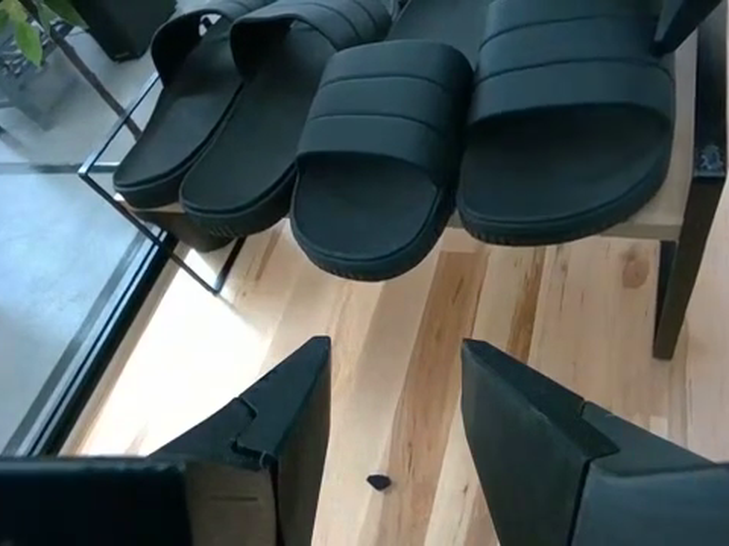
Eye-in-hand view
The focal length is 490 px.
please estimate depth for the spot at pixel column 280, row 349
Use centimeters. Roughly 44.3 cm from the viewpoint.
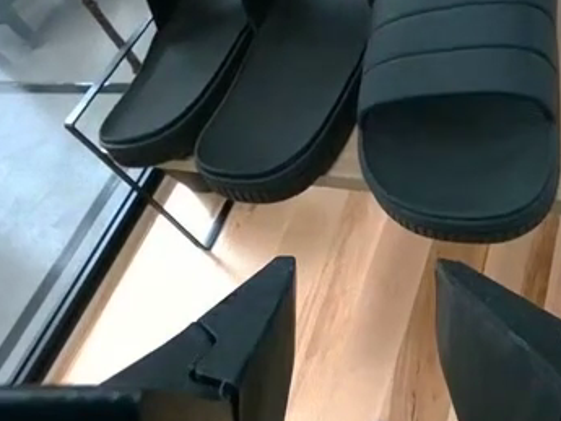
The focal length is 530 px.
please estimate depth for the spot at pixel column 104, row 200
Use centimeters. Roughly 204.4 cm from the viewpoint.
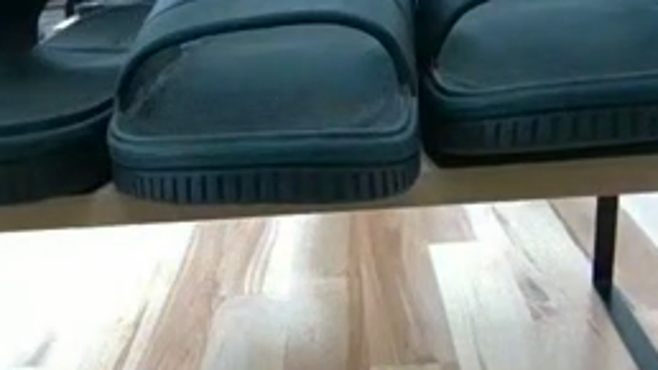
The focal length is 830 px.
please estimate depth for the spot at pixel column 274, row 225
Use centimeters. Roughly 60.1 cm from the viewpoint.
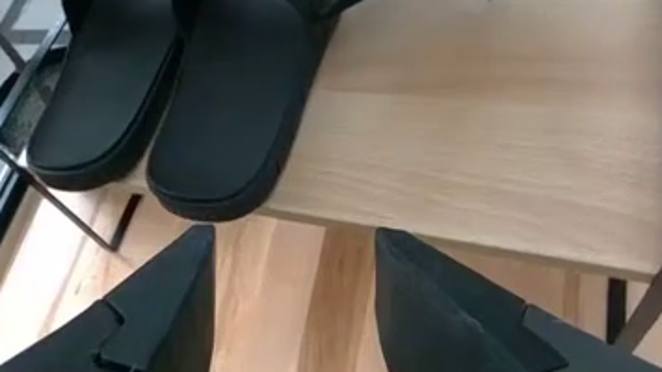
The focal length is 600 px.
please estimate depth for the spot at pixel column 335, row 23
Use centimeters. Roughly 40.5 cm from the viewpoint.
